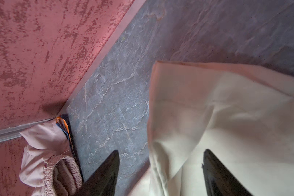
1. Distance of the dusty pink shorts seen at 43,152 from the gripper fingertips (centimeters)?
42.9 centimeters
